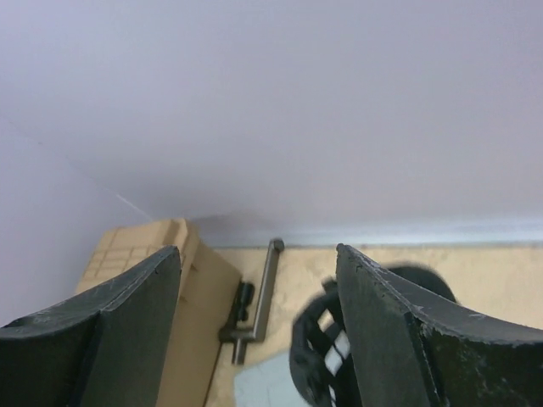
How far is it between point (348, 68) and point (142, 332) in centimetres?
32.5

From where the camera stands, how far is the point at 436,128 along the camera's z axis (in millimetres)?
389

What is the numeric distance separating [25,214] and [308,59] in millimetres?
605

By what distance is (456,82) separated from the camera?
0.34 m

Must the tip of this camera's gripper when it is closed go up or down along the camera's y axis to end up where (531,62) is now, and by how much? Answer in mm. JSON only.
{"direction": "up", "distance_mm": 141}

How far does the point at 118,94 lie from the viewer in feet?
1.62

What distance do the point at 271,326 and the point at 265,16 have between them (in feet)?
1.58

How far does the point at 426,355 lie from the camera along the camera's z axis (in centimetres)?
7.2

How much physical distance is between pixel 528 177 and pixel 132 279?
1.480ft

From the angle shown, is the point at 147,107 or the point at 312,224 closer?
the point at 147,107

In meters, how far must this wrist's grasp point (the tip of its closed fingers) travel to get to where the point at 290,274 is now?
0.53

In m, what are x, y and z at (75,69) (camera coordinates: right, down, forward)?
(-0.257, -0.176, 0.473)

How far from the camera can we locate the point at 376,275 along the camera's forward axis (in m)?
0.11

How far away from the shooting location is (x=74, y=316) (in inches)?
2.92

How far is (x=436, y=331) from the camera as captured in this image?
6.8cm

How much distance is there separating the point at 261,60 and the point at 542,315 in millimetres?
420

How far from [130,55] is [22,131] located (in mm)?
390

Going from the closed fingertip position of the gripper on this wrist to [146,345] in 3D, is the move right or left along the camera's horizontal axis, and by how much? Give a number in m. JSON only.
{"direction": "left", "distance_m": 0.027}

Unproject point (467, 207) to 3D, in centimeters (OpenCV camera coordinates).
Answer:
(25.6, 0.5, 49.0)

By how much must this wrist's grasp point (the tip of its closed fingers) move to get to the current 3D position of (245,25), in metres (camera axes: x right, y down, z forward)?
(-0.018, -0.195, 0.199)

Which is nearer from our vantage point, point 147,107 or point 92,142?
point 147,107

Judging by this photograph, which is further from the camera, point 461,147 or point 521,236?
point 521,236

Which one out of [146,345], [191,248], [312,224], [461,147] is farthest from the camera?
[312,224]

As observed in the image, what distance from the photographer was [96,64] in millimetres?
454

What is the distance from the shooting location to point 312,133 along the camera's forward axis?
45.1 cm

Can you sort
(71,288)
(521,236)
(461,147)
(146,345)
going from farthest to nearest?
(71,288) > (521,236) > (461,147) > (146,345)

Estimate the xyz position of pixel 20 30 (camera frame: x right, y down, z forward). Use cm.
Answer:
(-30.6, -21.1, 43.6)
